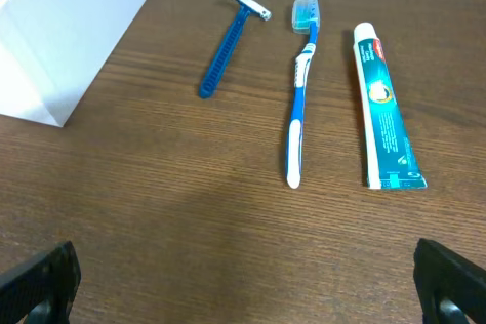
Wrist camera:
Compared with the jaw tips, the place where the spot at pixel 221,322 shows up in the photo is lower.
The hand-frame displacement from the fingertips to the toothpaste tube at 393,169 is 10 centimetres right, 3 centimetres down and 11 centimetres forward.
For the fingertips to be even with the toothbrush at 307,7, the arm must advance 25 centimetres.
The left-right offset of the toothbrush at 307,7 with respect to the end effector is 6 centimetres right.
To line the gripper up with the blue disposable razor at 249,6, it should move 1 centimetre right and 5 centimetres up.
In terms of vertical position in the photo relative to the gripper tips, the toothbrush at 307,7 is further up.
